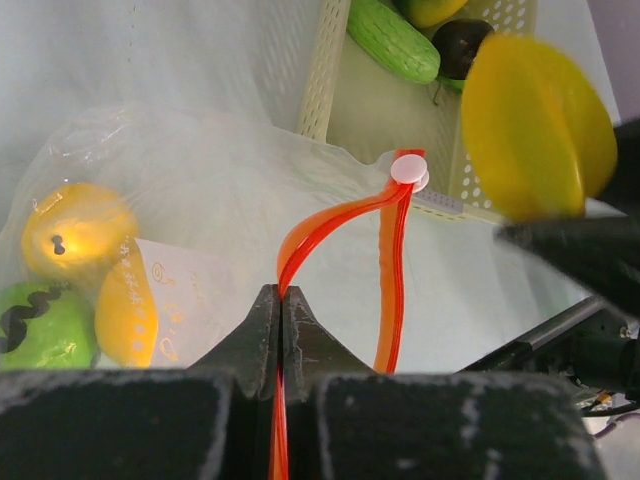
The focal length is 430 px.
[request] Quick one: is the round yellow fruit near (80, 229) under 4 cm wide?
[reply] no
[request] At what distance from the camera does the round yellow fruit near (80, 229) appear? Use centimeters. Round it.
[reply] Close to 27 cm.
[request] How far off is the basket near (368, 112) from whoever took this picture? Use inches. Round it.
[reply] 17 in.
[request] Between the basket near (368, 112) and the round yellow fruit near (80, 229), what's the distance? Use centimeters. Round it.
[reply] Roughly 30 cm in a straight line.
